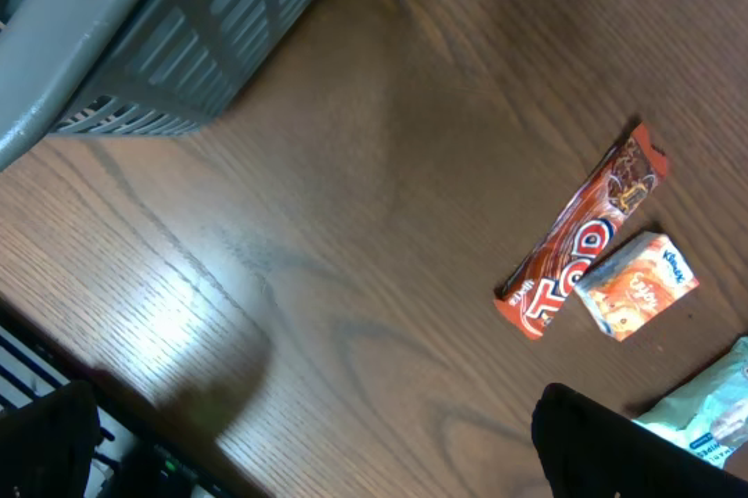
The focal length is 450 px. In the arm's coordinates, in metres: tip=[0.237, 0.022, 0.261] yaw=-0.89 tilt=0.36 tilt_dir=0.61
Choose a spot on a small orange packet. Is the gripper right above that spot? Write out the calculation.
Small orange packet: at (626, 290)
Going straight down, the gripper lands at: (304, 257)
Offset right in the picture ≈ 0.241 m
Offset up in the picture ≈ -0.018 m
Picture right, in the arm's axes = (cos(yaw), sin(yaw)) = (cos(-0.89), sin(-0.89)) = (0.629, -0.777)
Picture up, in the arm's axes = (-sin(yaw), cos(yaw)) = (0.777, 0.629)
Move = offset right × picture right + offset up × picture up = 0.241 × (0.629, -0.777) + (-0.018) × (0.777, 0.629) = (0.138, -0.199) m
Goal = tip + move = (0.237, 0.022) + (0.138, -0.199) = (0.375, -0.177) m
Distance to move = √(0.138² + (-0.199)²) = 0.242 m
Lined up (within 0.02 m)? 0.242 ≥ 0.02, so no
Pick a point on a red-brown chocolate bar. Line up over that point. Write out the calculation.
Red-brown chocolate bar: at (630, 172)
Going straight down, the gripper lands at: (304, 257)
Offset right in the picture ≈ 0.245 m
Offset up in the picture ≈ 0.069 m
Picture right, in the arm's axes = (cos(yaw), sin(yaw)) = (cos(-0.89), sin(-0.89)) = (0.629, -0.777)
Picture up, in the arm's axes = (-sin(yaw), cos(yaw)) = (0.777, 0.629)
Move = offset right × picture right + offset up × picture up = 0.245 × (0.629, -0.777) + 0.069 × (0.777, 0.629) = (0.208, -0.147) m
Goal = tip + move = (0.237, 0.022) + (0.208, -0.147) = (0.445, -0.125) m
Distance to move = √(0.208² + (-0.147)²) = 0.255 m
Lined up already (within 0.02 m)? 0.255 ≥ 0.02, so no
